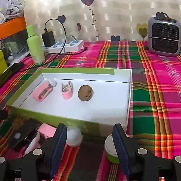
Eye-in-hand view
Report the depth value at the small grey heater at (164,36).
33.8 cm
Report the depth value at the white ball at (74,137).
17.6 cm
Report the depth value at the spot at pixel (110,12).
49.4 cm
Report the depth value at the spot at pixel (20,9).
48.7 cm
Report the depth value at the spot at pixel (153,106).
21.9 cm
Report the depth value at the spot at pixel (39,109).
25.5 cm
